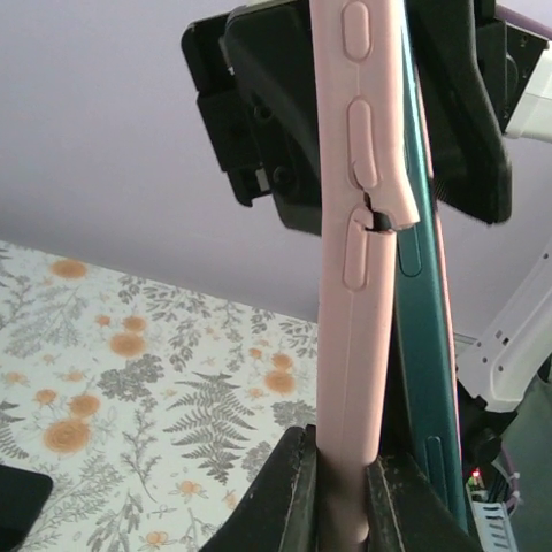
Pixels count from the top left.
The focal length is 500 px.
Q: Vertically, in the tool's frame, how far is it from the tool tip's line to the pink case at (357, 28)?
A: up 3 inches
